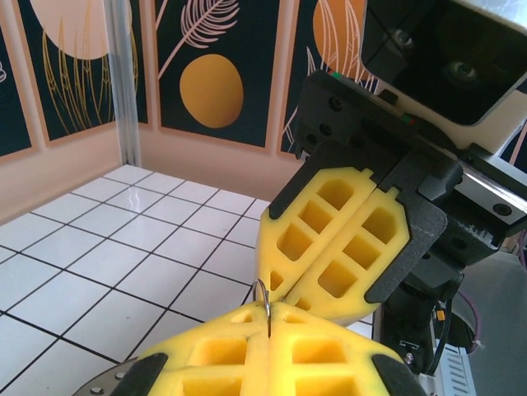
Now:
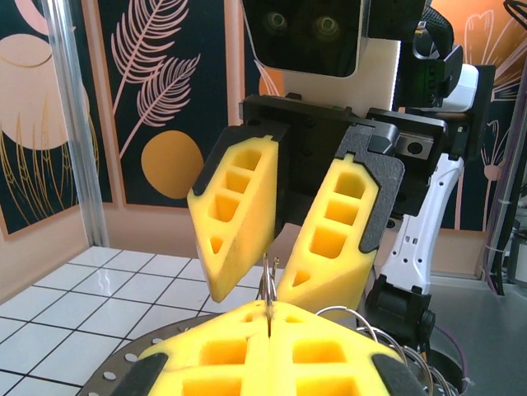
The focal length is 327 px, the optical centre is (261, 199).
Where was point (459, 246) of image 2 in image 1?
hidden
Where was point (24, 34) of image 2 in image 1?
out of view
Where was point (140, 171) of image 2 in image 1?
[178, 94]
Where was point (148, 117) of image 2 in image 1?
[191, 36]
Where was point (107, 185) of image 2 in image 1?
[144, 104]
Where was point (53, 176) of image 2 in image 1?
[92, 89]
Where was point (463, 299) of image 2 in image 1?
[488, 268]
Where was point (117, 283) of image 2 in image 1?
[146, 202]
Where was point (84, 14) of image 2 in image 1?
out of view
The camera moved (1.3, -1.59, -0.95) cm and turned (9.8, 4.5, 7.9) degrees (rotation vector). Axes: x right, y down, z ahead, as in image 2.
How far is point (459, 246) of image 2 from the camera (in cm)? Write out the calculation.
Match in image 1: hidden, so can't triangulate
Depth: about 74.5 cm
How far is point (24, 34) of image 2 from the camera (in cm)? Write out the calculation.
Match in image 1: out of view, so can't triangulate
Depth: about 70.5 cm
